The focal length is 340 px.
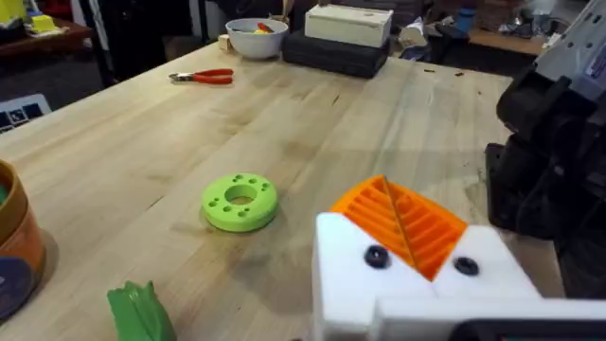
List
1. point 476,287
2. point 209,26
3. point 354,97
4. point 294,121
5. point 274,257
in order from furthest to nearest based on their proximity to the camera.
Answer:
point 209,26 → point 354,97 → point 294,121 → point 274,257 → point 476,287

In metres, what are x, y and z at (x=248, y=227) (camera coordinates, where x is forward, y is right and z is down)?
(0.381, -0.057, 0.059)

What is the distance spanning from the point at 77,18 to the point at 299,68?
3281 millimetres

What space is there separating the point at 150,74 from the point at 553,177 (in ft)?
2.456

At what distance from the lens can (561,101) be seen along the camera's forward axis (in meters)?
0.363

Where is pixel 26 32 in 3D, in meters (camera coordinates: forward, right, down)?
(1.283, -1.018, -0.526)

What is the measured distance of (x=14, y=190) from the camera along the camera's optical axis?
277 millimetres

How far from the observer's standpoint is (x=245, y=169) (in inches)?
19.12

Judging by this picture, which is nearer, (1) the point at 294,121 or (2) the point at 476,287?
(2) the point at 476,287

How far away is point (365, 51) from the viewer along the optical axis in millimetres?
770

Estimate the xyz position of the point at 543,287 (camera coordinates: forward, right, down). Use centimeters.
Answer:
(34.6, 24.4, 11.4)

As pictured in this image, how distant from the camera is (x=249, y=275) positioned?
1.122 feet

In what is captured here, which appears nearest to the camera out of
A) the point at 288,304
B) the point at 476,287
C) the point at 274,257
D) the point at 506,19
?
the point at 476,287

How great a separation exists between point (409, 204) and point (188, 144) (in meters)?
0.448

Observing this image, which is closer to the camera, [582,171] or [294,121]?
[582,171]

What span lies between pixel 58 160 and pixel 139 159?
0.360 ft

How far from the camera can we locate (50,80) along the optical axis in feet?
9.589

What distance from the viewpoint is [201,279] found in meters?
0.335

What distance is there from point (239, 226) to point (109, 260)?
0.436 feet

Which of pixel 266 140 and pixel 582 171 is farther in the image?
pixel 266 140

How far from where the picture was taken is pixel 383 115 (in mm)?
646

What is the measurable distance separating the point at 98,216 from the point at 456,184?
0.461 metres

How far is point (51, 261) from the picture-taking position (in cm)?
34.4
